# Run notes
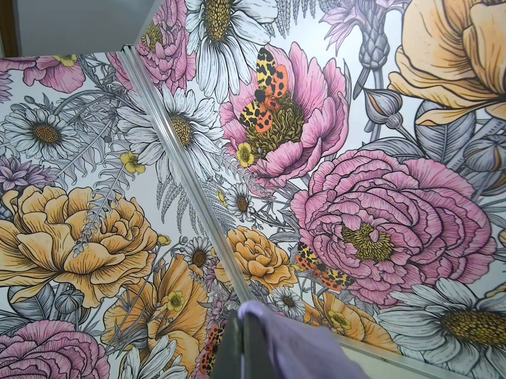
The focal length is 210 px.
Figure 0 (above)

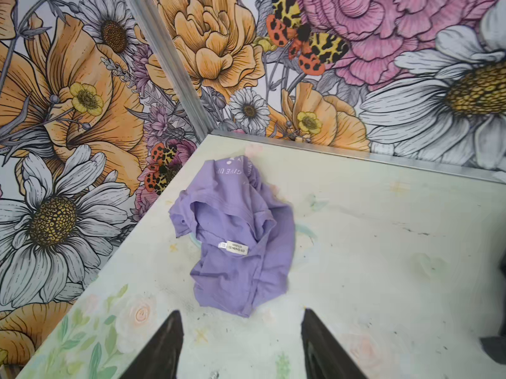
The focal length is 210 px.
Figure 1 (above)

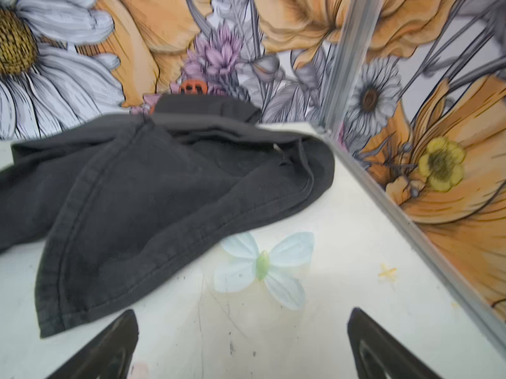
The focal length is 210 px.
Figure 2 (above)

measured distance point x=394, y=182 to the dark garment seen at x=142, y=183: 37 centimeters
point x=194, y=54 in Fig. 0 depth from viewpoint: 53 centimeters
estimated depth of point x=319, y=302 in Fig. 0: 63 centimeters
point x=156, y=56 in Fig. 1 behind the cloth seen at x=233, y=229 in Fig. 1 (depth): 17 centimeters
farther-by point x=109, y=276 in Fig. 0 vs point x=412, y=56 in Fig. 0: 20 centimeters
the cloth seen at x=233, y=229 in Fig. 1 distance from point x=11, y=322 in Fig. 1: 50 centimeters
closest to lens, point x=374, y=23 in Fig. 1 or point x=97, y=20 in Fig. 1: point x=374, y=23 in Fig. 1
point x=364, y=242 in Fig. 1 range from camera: 37 centimeters
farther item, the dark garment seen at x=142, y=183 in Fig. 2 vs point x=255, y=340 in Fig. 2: the dark garment seen at x=142, y=183 in Fig. 2
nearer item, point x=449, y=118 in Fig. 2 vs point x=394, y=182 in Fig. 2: point x=449, y=118 in Fig. 2
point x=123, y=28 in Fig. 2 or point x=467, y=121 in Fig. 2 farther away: point x=123, y=28 in Fig. 2
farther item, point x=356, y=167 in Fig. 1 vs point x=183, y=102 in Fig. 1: point x=183, y=102 in Fig. 1
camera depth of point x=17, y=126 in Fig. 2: 38 centimeters
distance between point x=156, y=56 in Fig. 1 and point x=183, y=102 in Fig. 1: 12 centimeters
